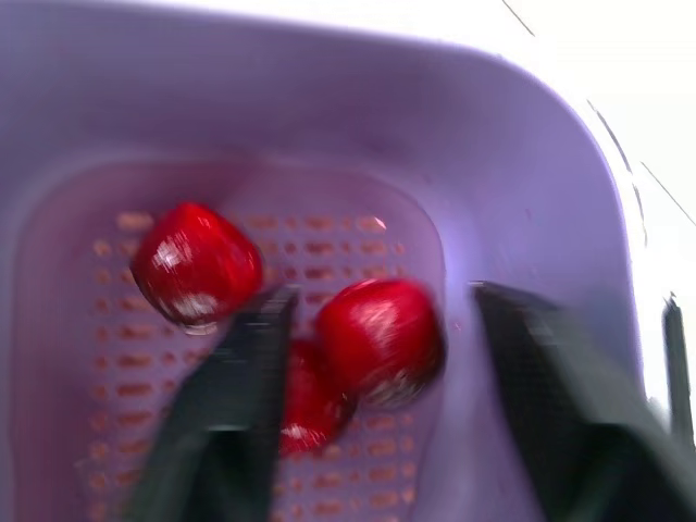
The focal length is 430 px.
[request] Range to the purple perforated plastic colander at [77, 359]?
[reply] Its depth is about 111 mm.
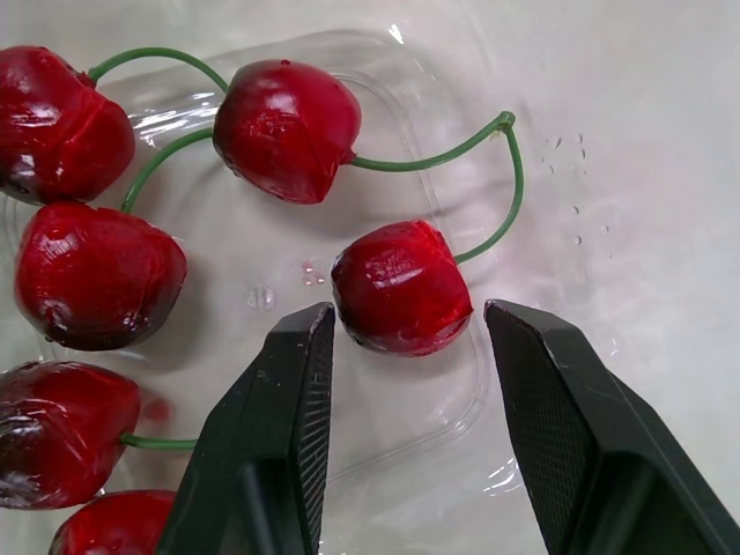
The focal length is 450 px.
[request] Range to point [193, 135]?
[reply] Its depth is about 112 mm.
